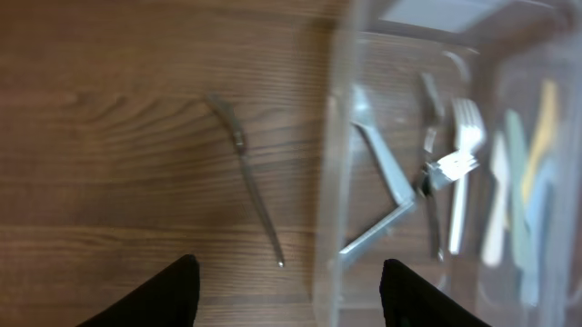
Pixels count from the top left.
The side-to-side move that centers the gripper on the metal fork located at x=471, y=134 is 20.0 centimetres to the right.
Ignoring sideways offset, the metal fork located at x=471, y=134 is ahead of the fingertips along the tool axis by 23.7 centimetres.
